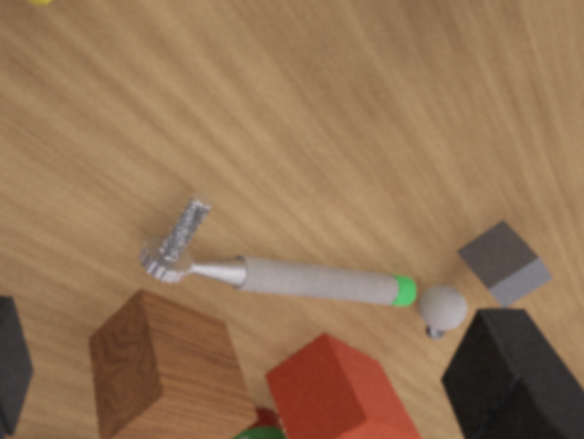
In the comparison between the bulb at pixel x=441, y=309 and the bolt at pixel x=169, y=250, the closer to the camera is the bolt.
The 3D distance between the bulb at pixel x=441, y=309 and the marker at pixel x=307, y=280 comes to 3.9 inches.
From the viewpoint of this photo, the block at pixel x=167, y=381 is 8.8 inches away.
The point at x=292, y=59 is at a depth of 8.0 inches.
The marker at pixel x=307, y=280 lies at roughly 10.8 inches from the camera.
In this image, the depth of the point at x=361, y=335 is roughly 14.3 inches.
Of the point at x=516, y=226 and the point at x=218, y=212, the lower depth value goes to the point at x=218, y=212.
